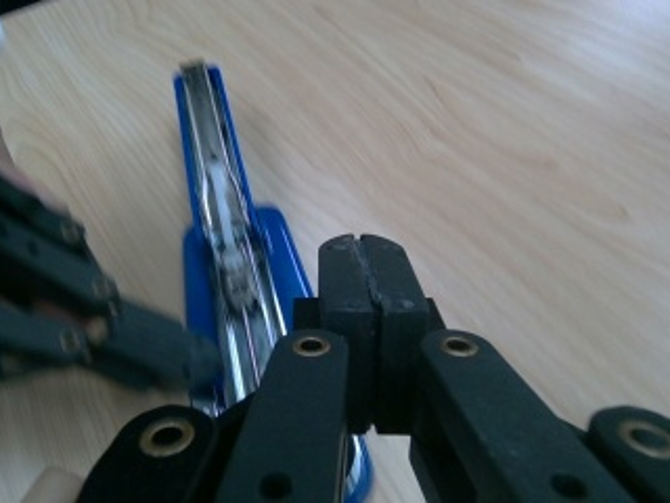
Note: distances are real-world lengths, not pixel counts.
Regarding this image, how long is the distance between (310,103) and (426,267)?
13.1cm

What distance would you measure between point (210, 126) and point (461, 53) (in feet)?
0.58

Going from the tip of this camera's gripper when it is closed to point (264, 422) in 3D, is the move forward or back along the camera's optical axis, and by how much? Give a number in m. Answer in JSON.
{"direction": "back", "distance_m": 0.059}

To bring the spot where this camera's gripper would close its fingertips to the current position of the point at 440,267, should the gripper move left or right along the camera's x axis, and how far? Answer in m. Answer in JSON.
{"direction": "right", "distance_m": 0.041}

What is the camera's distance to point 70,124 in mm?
276

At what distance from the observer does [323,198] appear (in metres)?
0.23

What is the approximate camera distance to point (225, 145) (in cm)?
20.9

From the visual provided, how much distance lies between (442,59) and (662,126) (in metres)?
0.13

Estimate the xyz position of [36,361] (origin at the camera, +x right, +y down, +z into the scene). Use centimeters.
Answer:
(-8.7, 3.2, 12.9)

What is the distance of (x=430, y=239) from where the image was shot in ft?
0.70

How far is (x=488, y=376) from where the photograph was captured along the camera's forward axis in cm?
6.3

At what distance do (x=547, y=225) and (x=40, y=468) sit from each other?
23.2cm

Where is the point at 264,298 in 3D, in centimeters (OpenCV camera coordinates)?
(-2.6, 1.8, 17.0)

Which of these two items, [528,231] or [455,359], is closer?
[455,359]

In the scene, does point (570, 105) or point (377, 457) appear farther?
point (570, 105)

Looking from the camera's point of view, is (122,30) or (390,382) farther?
(122,30)

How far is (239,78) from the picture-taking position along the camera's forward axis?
0.960 feet

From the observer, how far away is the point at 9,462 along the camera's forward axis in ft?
0.54

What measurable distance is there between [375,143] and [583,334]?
13.8cm

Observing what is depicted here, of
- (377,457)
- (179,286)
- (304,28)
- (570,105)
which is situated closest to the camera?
(377,457)

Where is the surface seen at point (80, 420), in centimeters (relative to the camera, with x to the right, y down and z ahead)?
(-9.9, 6.5, 17.3)

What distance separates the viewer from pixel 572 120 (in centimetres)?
25.4

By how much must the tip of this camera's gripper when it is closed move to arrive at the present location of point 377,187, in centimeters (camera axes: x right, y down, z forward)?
(1.6, -3.9, 12.0)

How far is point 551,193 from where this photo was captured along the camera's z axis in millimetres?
225

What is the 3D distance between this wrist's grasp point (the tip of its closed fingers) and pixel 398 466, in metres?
0.08

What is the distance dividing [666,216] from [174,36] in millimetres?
325

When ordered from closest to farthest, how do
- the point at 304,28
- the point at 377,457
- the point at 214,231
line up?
the point at 377,457
the point at 214,231
the point at 304,28
